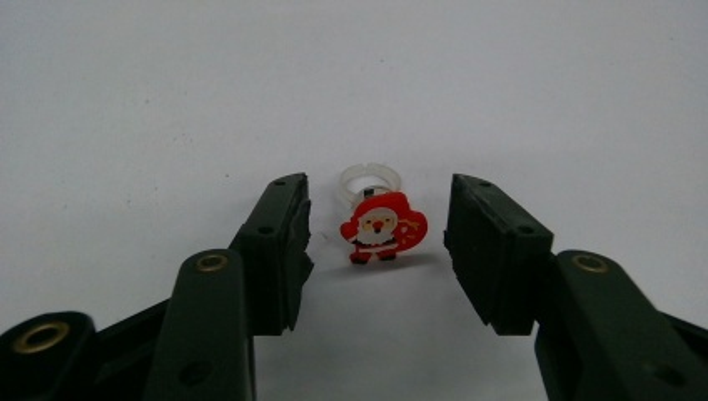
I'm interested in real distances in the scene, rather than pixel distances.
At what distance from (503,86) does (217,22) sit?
0.129 meters

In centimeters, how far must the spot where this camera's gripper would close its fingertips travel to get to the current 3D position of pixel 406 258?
1.8

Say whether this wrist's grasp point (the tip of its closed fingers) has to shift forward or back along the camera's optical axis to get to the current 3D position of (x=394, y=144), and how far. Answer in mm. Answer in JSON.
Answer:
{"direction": "forward", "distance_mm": 23}

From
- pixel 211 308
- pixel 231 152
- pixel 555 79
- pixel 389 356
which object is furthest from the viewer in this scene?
pixel 555 79

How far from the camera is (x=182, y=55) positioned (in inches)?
6.03

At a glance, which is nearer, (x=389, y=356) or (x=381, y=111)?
(x=389, y=356)

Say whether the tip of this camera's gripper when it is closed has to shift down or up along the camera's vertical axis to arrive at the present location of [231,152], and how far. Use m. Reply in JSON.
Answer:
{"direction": "up", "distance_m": 0.019}

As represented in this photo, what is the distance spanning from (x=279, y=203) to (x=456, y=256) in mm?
49

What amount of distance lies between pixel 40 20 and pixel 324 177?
0.152 metres

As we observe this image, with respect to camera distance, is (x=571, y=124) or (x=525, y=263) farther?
(x=571, y=124)

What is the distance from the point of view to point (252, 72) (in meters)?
0.150

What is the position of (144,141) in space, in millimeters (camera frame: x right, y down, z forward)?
(-77, -22, 132)

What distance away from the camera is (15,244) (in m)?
0.112

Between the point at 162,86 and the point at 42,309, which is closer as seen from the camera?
the point at 42,309

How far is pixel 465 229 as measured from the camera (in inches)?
3.57

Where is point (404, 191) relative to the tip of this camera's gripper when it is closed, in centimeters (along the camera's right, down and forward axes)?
(0.8, -0.5, 1.4)

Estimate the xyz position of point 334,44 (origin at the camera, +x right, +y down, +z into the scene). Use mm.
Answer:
(-9, -69, 159)

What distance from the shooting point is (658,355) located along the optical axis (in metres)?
0.049

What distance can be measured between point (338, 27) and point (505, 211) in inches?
4.89

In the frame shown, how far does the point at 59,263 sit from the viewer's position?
109mm

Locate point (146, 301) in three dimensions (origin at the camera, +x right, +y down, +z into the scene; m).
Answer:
(-0.061, 0.029, 0.105)

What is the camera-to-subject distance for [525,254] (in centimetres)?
7.1

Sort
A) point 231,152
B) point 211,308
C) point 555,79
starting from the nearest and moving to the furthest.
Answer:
point 211,308
point 231,152
point 555,79

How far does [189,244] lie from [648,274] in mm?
146

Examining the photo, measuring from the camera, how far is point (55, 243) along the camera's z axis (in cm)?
11.2

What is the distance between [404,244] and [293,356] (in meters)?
0.045

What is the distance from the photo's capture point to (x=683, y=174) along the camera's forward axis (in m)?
0.132
